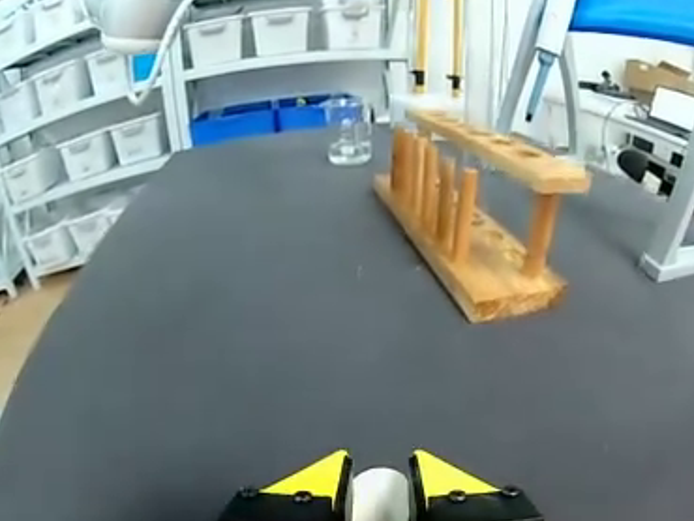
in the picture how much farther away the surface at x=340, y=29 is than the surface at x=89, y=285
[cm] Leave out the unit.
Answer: 140.3
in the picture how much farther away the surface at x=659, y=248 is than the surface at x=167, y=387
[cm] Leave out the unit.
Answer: 5.6
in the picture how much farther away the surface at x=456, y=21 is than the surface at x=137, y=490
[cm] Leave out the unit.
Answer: 171.2
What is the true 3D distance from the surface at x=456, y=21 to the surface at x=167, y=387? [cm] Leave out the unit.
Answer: 226.9
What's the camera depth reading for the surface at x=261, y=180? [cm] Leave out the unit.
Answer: 48.4
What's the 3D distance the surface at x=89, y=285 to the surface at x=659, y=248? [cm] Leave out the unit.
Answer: 46.5
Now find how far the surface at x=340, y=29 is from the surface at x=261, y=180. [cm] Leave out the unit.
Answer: 158.4
